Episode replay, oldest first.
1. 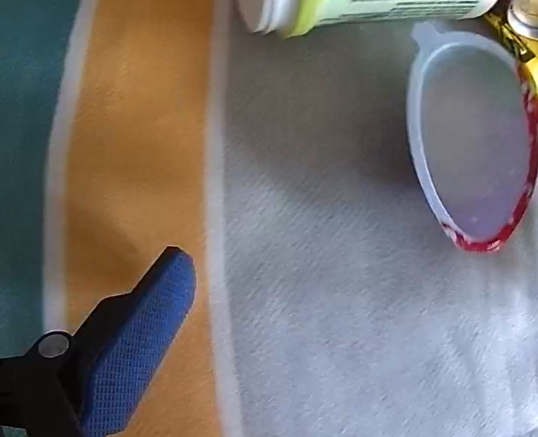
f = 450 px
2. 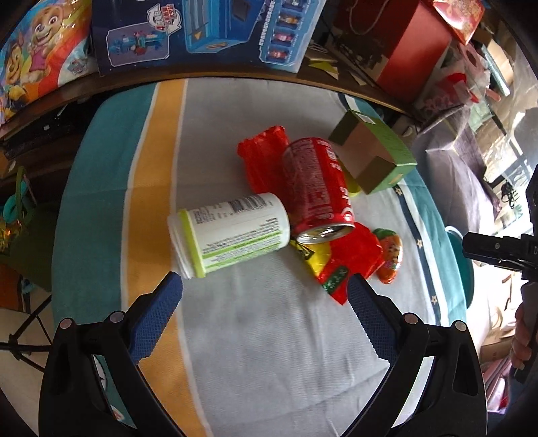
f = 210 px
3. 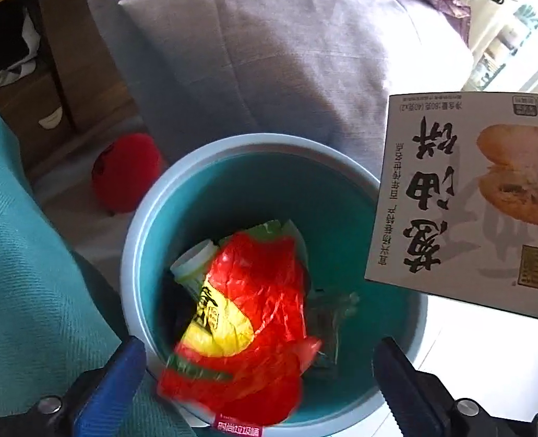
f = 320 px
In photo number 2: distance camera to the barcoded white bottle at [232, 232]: 144 mm
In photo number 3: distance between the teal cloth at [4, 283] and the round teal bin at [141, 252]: 98 mm
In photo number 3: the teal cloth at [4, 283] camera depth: 120 mm
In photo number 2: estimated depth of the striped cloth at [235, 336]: 154 mm
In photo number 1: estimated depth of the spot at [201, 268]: 133 mm
